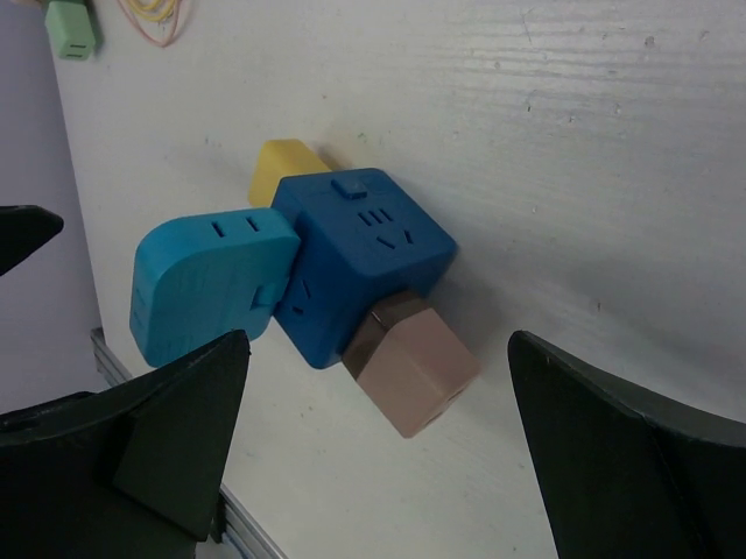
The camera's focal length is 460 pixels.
- Would the NumPy slice img[:, :img.shape[1] // 2] include the green plug?
- Yes.
- To find the block at (211, 276) in a copy of this photo flipped top-to-bottom, should you look on the right or left?
- Left.
- Would choosing the block at (211, 276) be an error if the request was for whichever of the block at (211, 276) and the green plug is further right in the image?
- No.
- Suppose you list the objects from nearest to farthest relative to the camera. Is the block at (211, 276) listed later than the green plug?
- No.
- In top-left-origin pixel coordinates, is the y of the green plug minus the y of the block at (211, 276) positive or negative?
- Negative.
